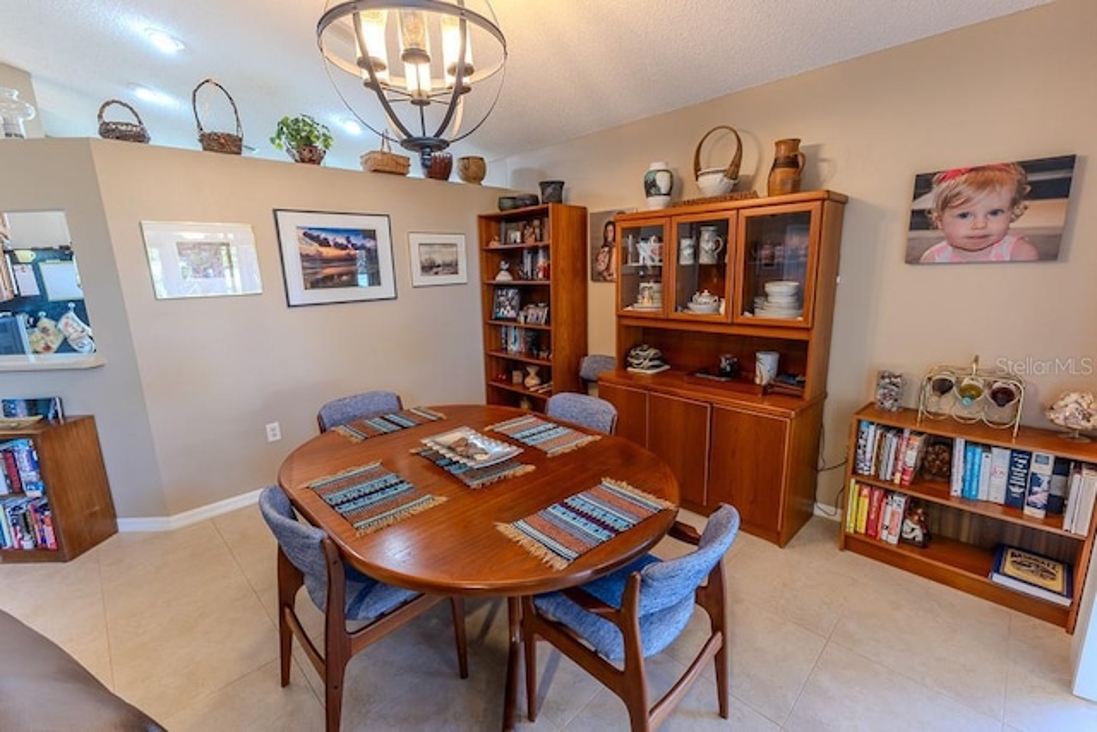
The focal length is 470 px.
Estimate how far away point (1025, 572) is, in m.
1.942
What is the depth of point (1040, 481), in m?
1.867
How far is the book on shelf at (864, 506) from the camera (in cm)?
229.1
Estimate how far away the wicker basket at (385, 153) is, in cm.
319.5
